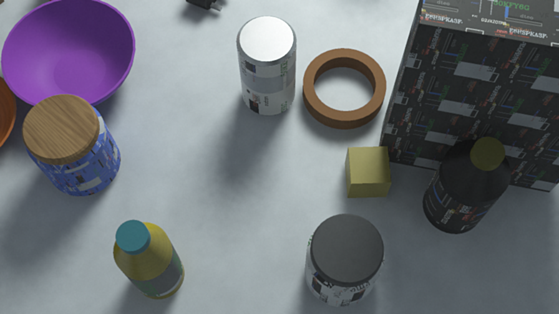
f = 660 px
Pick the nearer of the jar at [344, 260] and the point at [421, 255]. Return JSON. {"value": "jar at [344, 260]"}
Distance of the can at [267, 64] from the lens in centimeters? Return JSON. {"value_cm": 71.0}
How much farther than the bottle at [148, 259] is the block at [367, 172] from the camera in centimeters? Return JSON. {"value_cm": 11.5}
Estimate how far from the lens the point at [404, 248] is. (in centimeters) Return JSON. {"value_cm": 74.8}
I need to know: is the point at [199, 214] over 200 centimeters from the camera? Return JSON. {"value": false}
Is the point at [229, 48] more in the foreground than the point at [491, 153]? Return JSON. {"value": false}
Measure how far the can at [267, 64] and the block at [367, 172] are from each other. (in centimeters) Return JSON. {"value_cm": 16.3}
